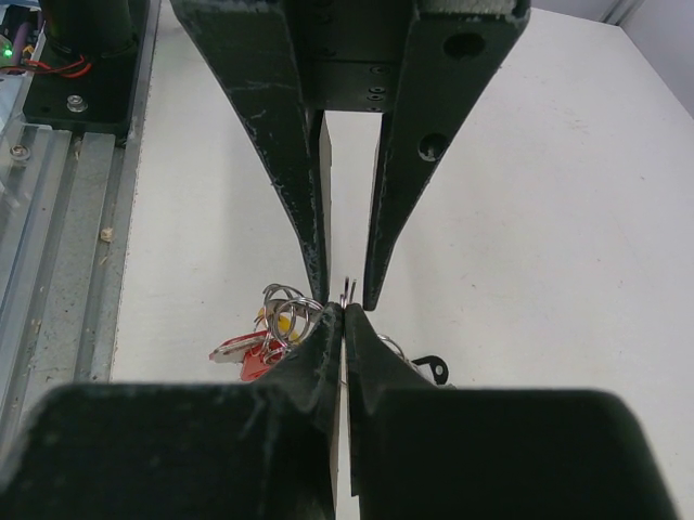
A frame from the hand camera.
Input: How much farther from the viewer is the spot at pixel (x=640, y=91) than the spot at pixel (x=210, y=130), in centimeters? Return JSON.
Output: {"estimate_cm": 24.6}
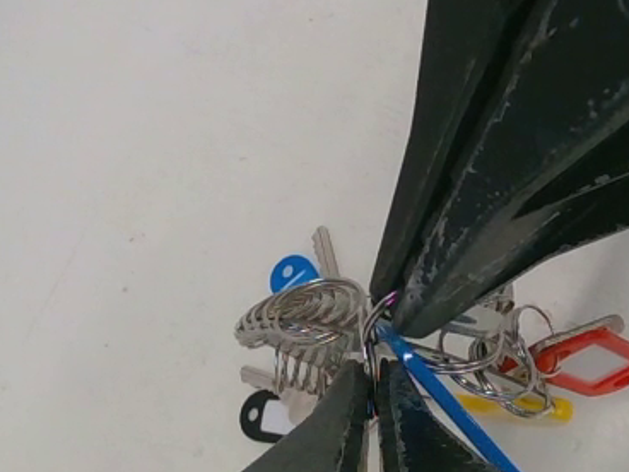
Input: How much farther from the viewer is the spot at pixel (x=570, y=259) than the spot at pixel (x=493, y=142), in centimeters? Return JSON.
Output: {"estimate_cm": 15.4}
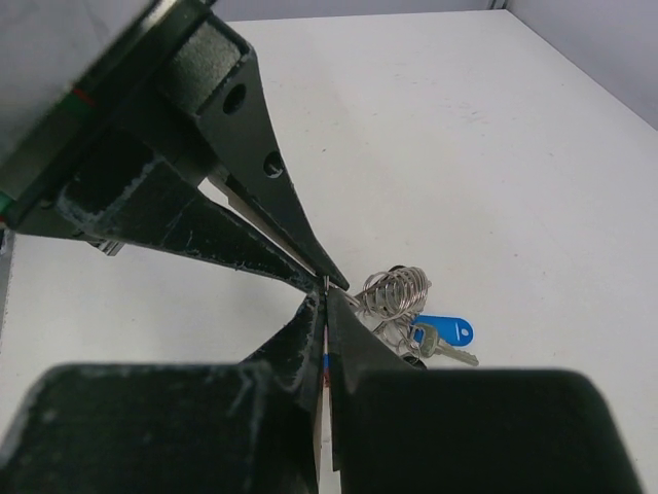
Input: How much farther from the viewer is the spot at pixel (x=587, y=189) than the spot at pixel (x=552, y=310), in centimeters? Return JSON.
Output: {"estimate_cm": 9.4}
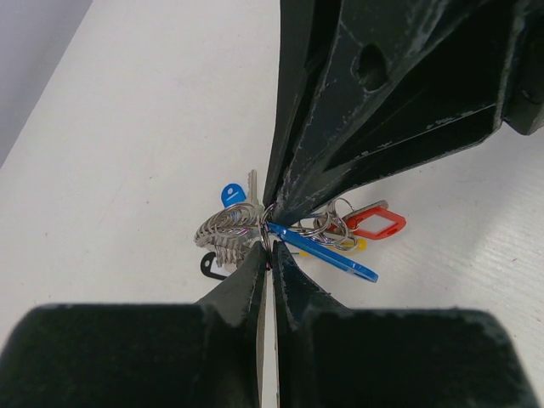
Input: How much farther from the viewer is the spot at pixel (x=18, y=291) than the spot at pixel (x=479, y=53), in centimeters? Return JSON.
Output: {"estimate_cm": 32.8}
